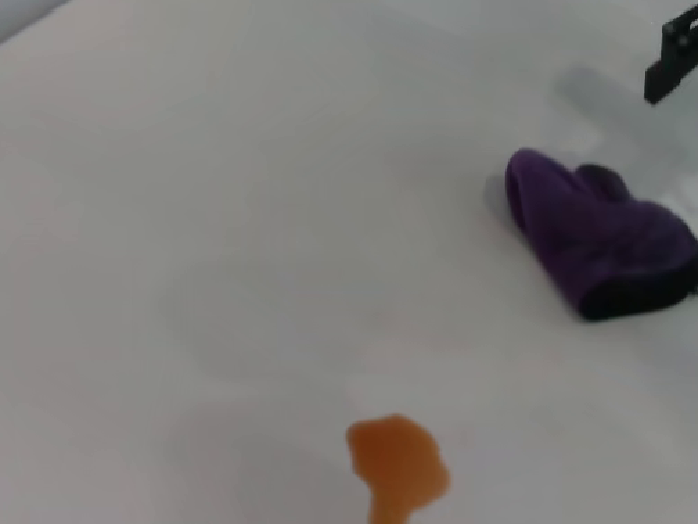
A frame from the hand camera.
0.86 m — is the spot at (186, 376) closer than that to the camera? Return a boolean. True
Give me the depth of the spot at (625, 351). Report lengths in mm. 428 mm.
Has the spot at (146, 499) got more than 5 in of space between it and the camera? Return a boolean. True
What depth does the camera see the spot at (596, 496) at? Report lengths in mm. 367 mm.
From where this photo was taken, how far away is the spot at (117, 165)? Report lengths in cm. 43.2 cm.
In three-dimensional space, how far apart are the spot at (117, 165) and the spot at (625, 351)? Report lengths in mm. 275 mm.
